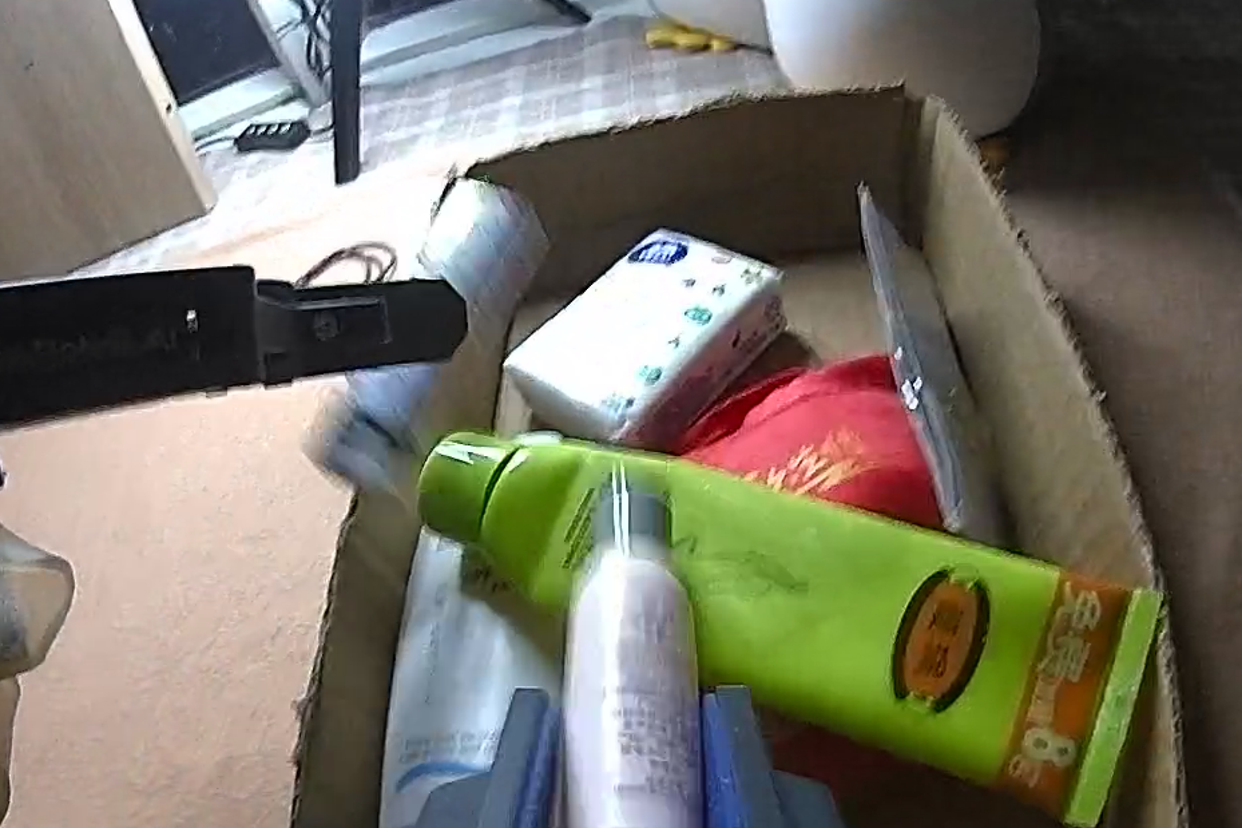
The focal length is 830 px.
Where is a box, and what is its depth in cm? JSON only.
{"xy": [1079, 377], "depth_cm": 16.3}
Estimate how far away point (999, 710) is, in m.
0.131
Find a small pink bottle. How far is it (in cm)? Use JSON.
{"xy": [631, 698], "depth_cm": 11.1}
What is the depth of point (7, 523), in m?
0.341
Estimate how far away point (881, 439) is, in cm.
18.2
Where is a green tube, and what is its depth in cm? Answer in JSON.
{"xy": [838, 618], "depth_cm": 14.7}
